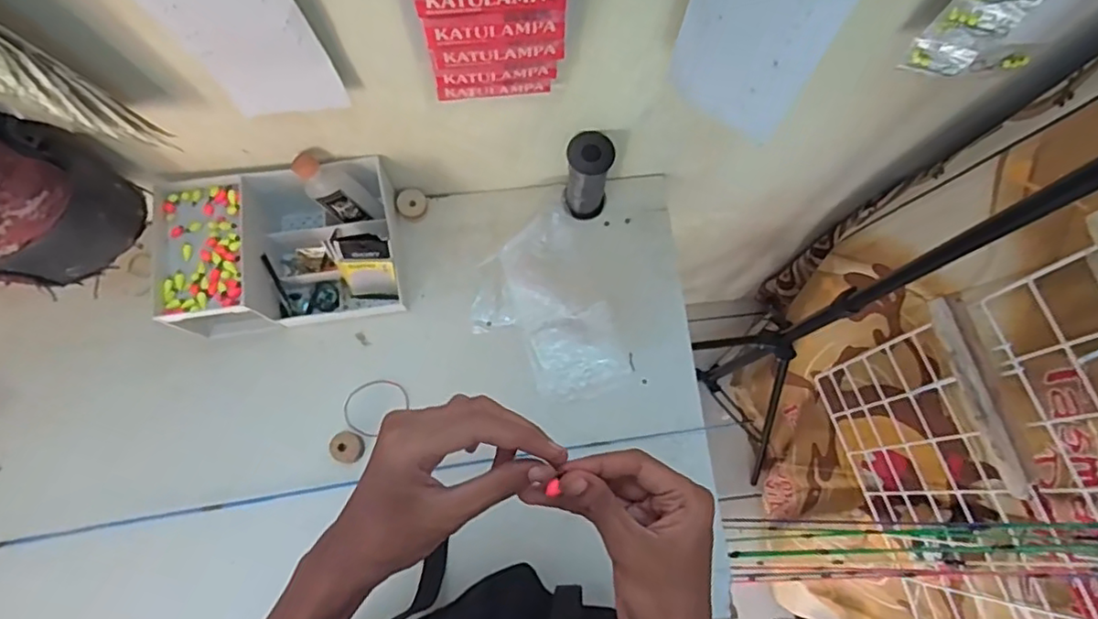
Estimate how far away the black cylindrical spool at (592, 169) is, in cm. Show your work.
Edges: (591, 130), (587, 219)
True size ≈ 9.8 cm
Size in pixels = √((591 - 587)² + (219 - 130)²) = 89 px
Focal length ≈ 610 px
Depth = focal length × true size / size in pixels = 610 × 9.8 / 89 = 67.2 cm
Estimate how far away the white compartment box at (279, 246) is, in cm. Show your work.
Edges: (152, 268), (395, 235)
True size ≈ 27.0 cm
Size in pixels = √((395 - 152)² + (268 - 235)²) = 245 px
Depth = focal length × true size / size in pixels = 610 × 27.0 / 245 = 67.2 cm
